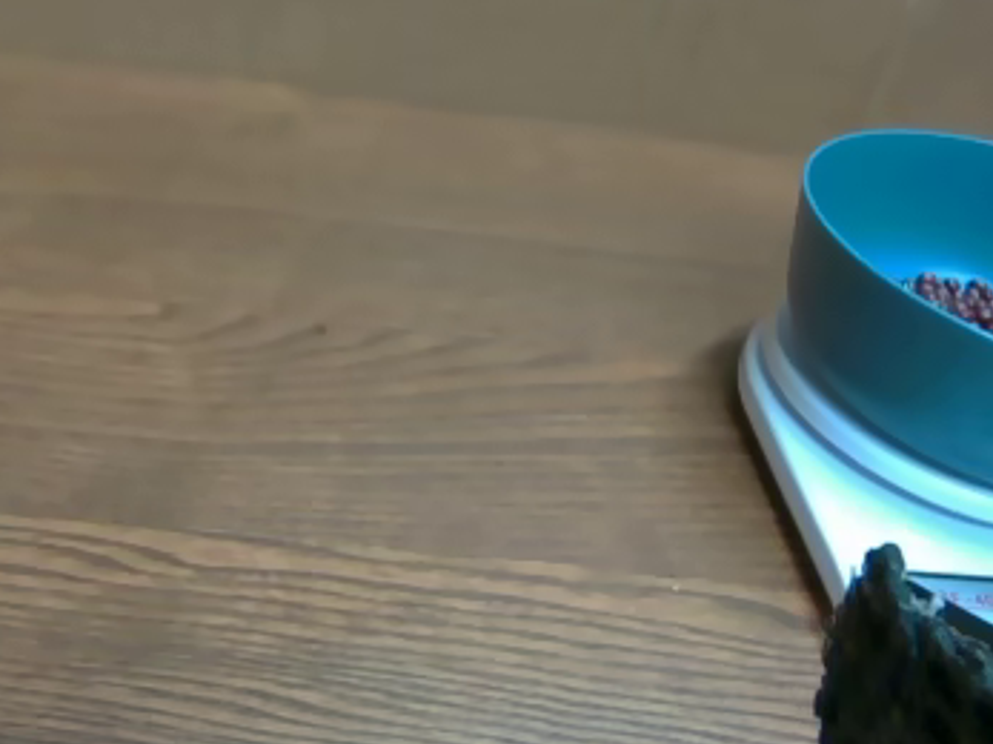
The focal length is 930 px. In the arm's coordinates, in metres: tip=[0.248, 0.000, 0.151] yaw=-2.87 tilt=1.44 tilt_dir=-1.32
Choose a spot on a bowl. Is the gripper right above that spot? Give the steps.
Bowl: pixel (922, 201)
Where the gripper would land: below the image
Offset right in the image ~ 0.232 m
Offset up in the image ~ 0.289 m
Image right, in the arm's axes = (cos(yaw), sin(yaw)) = (cos(-2.87), sin(-2.87)) = (-0.963, -0.268)
Image up, in the arm's axes = (-sin(yaw), cos(yaw)) = (0.268, -0.963)
Move = offset right * image right + offset up * image up = 0.232 * (-0.963, -0.268) + 0.289 * (0.268, -0.963) = (-0.146, -0.340) m
New position = tip + move = (0.248, 0.000) + (-0.146, -0.340) = (0.102, -0.340) m
Length of the move = sqrt((-0.146)**2 + (-0.340)**2) = 0.370 m
Lined up (within 0.02 m)? 0.370 >= 0.02, so no
